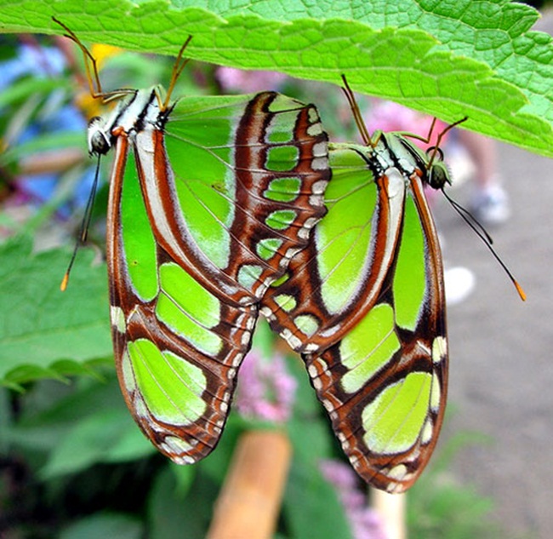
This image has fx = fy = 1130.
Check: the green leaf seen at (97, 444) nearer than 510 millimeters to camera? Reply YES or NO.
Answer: YES
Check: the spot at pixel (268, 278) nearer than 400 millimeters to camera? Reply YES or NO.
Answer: YES
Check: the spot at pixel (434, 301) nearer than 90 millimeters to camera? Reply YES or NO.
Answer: NO
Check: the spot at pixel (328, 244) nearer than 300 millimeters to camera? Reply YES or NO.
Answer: YES
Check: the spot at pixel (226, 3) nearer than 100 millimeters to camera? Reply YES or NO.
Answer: NO
